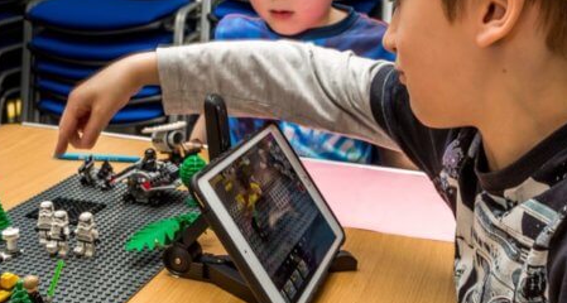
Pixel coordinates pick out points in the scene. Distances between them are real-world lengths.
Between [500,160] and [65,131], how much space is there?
509 mm

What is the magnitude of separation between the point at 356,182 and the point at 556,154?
0.51 meters

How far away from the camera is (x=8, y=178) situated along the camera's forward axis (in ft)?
3.35

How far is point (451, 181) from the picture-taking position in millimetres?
757

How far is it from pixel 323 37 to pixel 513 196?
86 cm

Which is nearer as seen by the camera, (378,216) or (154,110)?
(378,216)

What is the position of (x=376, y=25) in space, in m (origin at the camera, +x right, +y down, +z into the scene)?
(0.20, -0.27, 1.47)

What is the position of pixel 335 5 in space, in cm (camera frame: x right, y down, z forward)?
(12, -34, 158)

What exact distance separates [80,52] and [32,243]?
4.59 feet

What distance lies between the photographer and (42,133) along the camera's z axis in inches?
49.2

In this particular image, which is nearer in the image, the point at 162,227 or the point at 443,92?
the point at 443,92

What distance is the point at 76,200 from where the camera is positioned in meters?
0.93

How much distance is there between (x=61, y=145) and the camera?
839 millimetres

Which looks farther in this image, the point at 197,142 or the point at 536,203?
the point at 197,142

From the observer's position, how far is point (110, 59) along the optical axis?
2116 millimetres

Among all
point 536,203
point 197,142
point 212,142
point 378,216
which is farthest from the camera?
point 197,142

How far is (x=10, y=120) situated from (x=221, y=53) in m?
1.91

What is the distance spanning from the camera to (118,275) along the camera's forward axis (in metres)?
0.75

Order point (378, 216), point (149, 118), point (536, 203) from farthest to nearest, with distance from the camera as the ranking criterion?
point (149, 118)
point (378, 216)
point (536, 203)

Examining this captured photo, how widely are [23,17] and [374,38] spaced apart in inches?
57.3

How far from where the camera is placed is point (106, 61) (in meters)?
2.11

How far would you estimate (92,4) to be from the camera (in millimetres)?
2210

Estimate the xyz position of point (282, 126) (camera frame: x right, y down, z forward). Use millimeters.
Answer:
(-3, -47, 1306)
